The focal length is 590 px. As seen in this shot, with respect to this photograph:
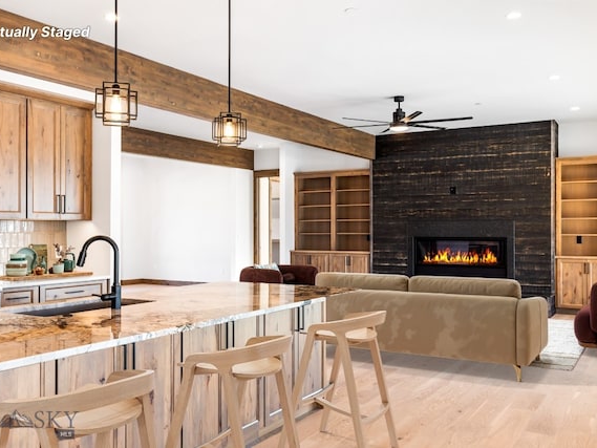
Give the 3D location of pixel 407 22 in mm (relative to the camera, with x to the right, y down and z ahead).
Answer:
(828, -1529, 4514)

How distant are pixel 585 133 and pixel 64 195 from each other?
7.30m

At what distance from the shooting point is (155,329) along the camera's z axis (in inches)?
92.3

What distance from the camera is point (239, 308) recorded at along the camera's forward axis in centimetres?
293

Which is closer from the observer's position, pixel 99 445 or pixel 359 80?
pixel 99 445

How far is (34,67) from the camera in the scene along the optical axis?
4185 millimetres

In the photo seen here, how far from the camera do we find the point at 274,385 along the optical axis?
139 inches

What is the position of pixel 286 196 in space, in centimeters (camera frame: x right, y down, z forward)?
(-21, -50, 1091)

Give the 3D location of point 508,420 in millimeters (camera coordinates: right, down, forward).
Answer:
(1365, 1277, 3882)

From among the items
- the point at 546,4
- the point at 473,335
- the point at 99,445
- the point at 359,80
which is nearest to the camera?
the point at 99,445

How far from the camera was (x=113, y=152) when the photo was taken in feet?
19.0

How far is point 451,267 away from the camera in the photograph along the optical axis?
954cm

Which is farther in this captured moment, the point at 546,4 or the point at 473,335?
the point at 473,335

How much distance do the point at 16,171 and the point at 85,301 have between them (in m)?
2.41

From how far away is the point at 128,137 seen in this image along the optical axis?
917cm

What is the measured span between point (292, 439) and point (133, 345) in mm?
823

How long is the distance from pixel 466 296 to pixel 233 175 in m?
7.30

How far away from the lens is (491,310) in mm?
4928

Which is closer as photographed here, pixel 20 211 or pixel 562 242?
pixel 20 211

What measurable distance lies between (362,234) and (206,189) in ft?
11.6

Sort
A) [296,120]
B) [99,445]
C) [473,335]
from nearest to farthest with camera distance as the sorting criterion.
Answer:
[99,445], [473,335], [296,120]

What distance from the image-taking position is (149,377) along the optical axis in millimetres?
1858

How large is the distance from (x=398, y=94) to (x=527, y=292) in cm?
378
